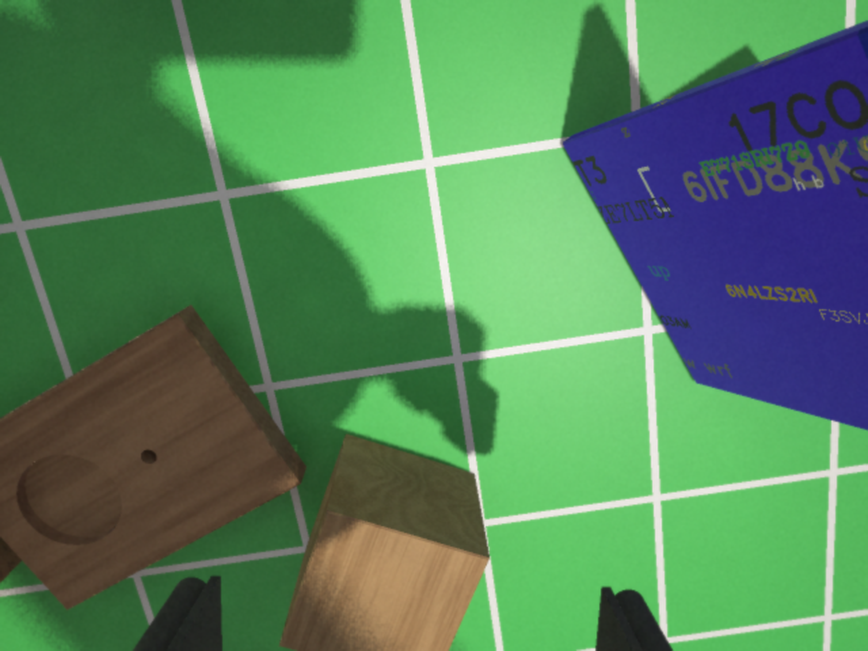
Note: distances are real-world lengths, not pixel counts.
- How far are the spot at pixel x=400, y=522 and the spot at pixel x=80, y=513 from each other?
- About 3.8 inches
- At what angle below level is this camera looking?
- About 74 degrees
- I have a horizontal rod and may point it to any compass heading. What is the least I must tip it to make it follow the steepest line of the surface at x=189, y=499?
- About 0 degrees
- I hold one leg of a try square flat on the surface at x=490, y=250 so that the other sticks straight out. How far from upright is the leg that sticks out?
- About 0 degrees
